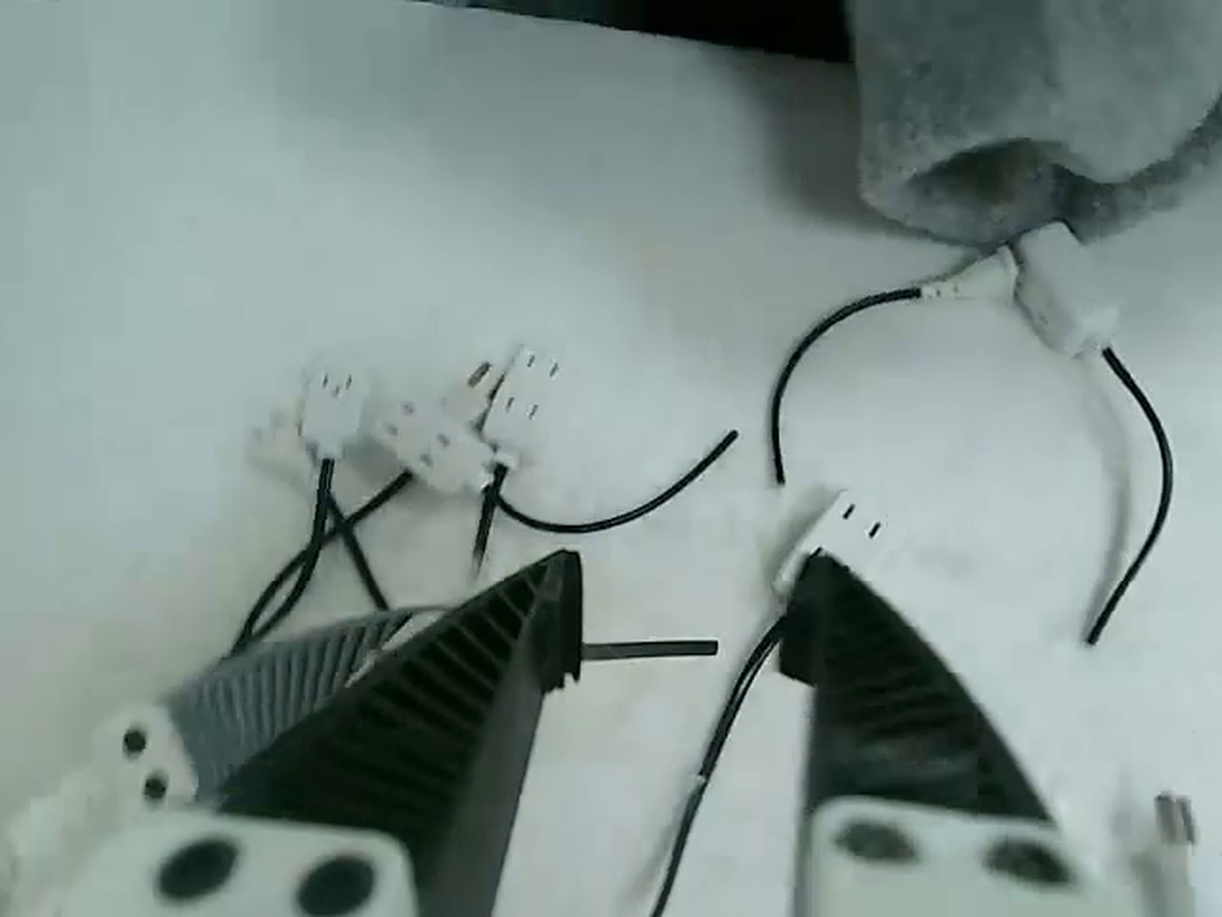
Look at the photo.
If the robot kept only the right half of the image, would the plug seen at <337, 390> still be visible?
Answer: no
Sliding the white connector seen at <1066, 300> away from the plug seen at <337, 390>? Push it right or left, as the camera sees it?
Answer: right
